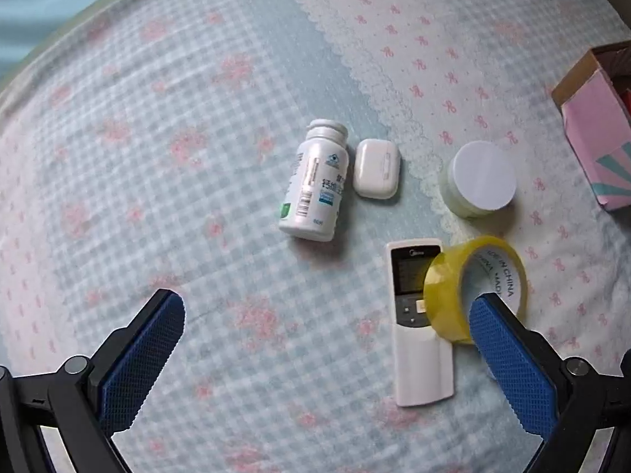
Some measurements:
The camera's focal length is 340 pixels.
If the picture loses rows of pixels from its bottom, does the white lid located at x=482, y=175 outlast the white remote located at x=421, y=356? Yes
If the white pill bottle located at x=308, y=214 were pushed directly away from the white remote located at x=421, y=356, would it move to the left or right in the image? Left
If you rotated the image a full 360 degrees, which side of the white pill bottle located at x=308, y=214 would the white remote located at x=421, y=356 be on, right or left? Right
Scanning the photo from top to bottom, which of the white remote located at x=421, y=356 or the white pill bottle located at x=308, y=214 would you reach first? The white pill bottle
